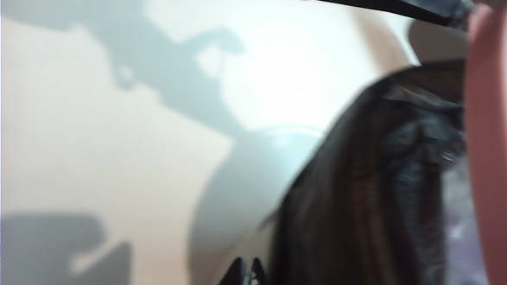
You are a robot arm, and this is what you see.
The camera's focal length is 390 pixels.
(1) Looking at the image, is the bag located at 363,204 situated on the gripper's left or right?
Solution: Looks like right.
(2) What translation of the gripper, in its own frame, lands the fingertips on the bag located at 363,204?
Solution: It's 41 mm to the right, 32 mm down and 56 mm forward.
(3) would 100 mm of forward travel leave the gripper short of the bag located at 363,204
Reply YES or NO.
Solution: NO
